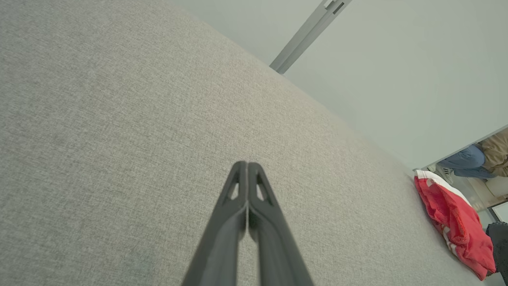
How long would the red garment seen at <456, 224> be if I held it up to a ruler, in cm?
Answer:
About 23.6 centimeters, I think.
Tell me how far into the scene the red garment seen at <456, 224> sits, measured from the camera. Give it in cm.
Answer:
Looks like 42.7 centimeters.
